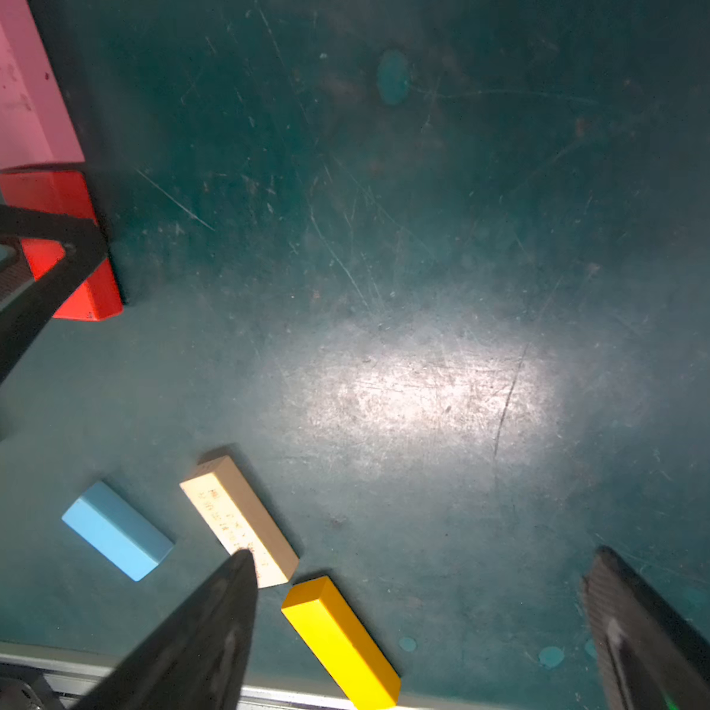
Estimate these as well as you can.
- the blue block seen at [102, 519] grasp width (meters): 0.032
